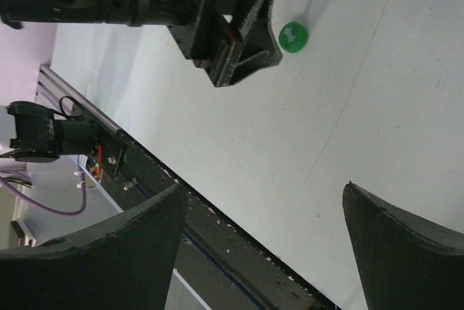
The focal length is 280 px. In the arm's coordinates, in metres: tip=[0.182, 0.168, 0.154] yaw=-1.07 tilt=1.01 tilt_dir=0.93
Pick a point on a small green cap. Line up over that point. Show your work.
Small green cap: pixel (294, 34)
Where the gripper would land: (349, 171)
Error right in the image ≈ -0.049 m
Error up in the image ≈ 0.141 m
Image right, in the arm's axes = (cos(yaw), sin(yaw)) = (cos(-1.07), sin(-1.07)) = (0.480, -0.877)
Image up, in the arm's axes = (-sin(yaw), cos(yaw)) = (0.877, 0.480)
Move = error right * image right + error up * image up = -0.049 * (0.480, -0.877) + 0.141 * (0.877, 0.480) = (0.100, 0.111) m
Goal = tip + move = (0.182, 0.168) + (0.100, 0.111) = (0.282, 0.279) m
Length of the move = sqrt(0.100^2 + 0.111^2) = 0.149 m
Lined up before the move (within 0.02 m)? 0.149 >= 0.02, so no
